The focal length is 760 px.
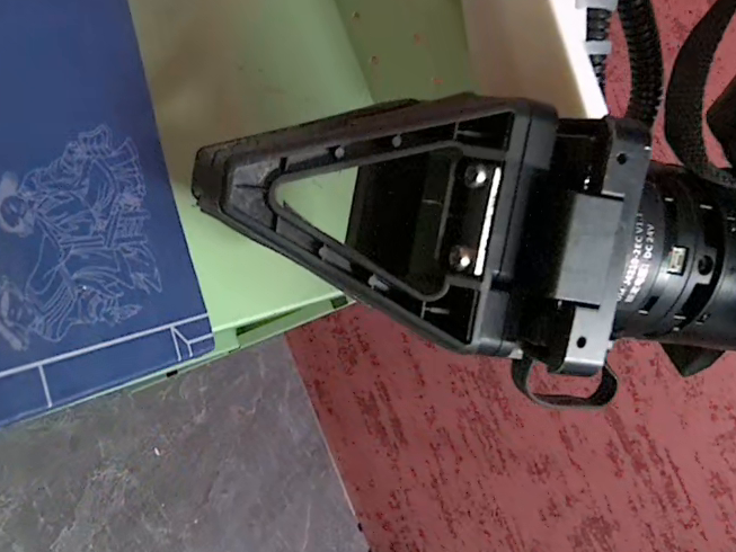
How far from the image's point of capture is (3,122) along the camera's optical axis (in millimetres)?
162

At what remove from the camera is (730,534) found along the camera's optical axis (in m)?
0.824

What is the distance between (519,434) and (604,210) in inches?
27.18

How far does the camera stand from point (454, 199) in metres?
0.220

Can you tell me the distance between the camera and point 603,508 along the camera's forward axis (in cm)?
85.9

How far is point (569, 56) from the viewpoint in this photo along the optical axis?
23.3cm

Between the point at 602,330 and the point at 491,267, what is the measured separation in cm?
3.1

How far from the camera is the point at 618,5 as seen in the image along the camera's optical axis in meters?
0.269

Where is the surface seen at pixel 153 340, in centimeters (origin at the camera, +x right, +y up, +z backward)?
(-5.7, -1.6, -19.1)

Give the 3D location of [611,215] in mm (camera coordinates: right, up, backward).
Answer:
(59, 15, -212)

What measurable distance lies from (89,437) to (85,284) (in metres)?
0.414

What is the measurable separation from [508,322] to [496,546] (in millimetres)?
735

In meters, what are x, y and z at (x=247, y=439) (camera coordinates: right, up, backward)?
(-0.121, -0.147, -0.726)

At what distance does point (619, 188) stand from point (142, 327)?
0.127 m

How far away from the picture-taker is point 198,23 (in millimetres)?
318

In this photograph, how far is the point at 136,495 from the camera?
0.569m

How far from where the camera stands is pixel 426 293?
0.215 metres
